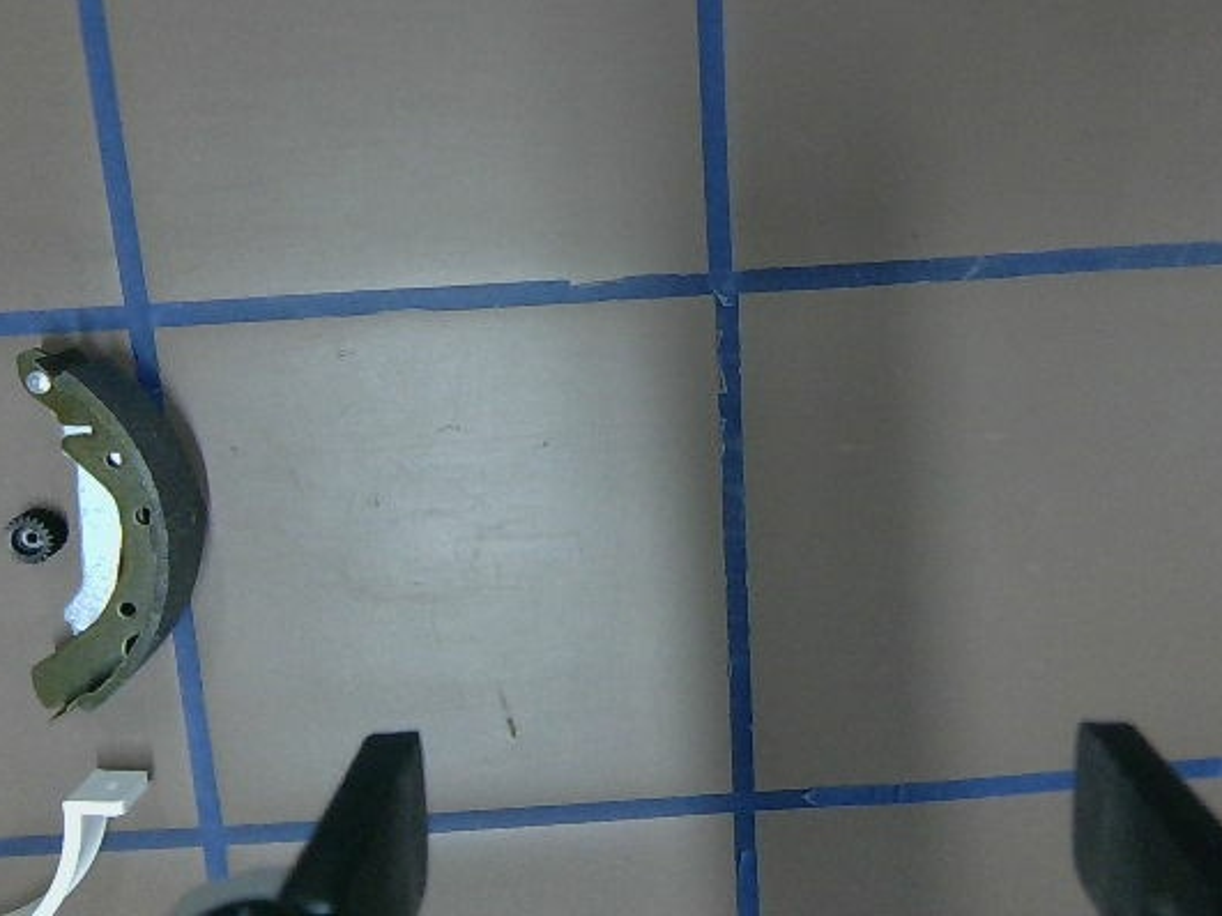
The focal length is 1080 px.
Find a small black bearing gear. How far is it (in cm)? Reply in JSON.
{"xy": [37, 535], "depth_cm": 45.7}
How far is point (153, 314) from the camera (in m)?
0.446
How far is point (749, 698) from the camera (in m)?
0.494
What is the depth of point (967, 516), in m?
0.475
